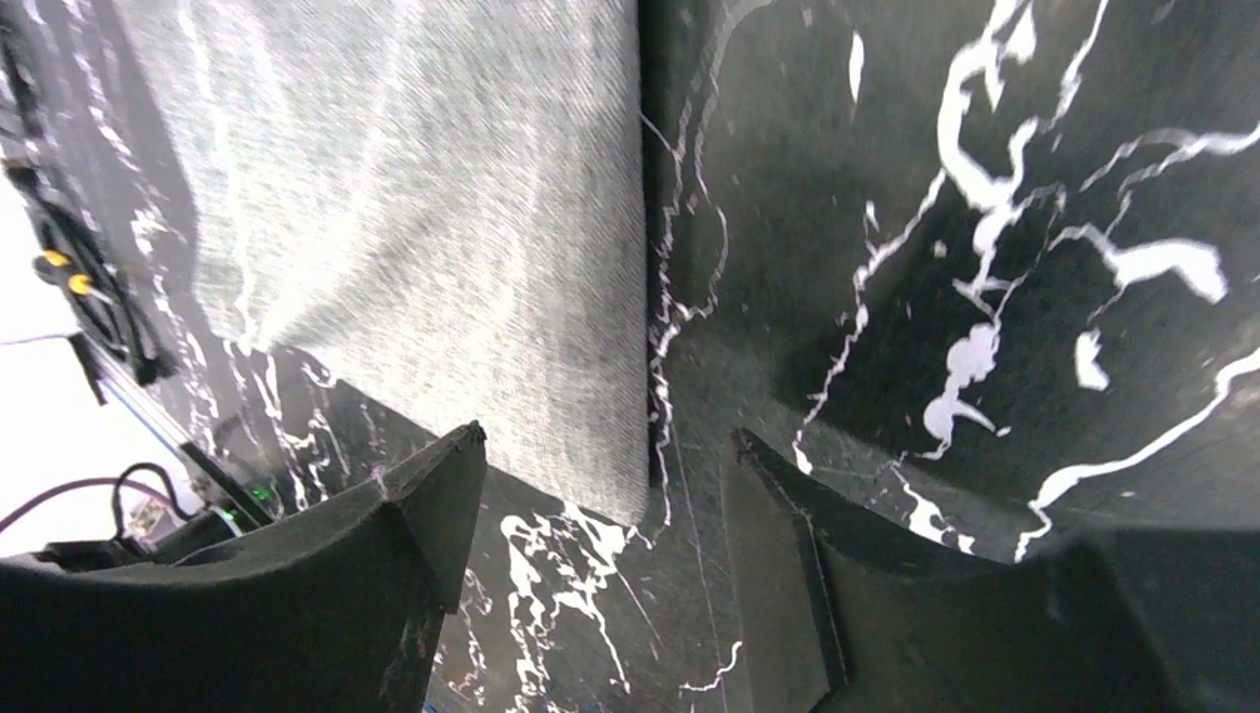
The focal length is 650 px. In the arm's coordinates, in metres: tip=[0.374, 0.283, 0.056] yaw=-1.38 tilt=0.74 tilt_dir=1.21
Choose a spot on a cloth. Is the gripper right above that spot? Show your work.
Cloth: pixel (404, 134)
Where the gripper would land: (685, 373)
Gap right in the image ≈ -0.075 m
Gap up in the image ≈ 0.058 m
Image right, in the arm's axes = (cos(yaw), sin(yaw)) = (cos(-1.38), sin(-1.38)) = (0.190, -0.982)
Image up, in the arm's axes = (-sin(yaw), cos(yaw)) = (0.982, 0.190)
Move = gap right · image right + gap up · image up = -0.075 · (0.190, -0.982) + 0.058 · (0.982, 0.190) = (0.043, 0.085) m
Goal = tip + move = (0.374, 0.283) + (0.043, 0.085) = (0.417, 0.368) m
Length of the move = √(0.043² + 0.085²) = 0.095 m
Lined up (within 0.02 m)? 0.095 ≥ 0.02, so no
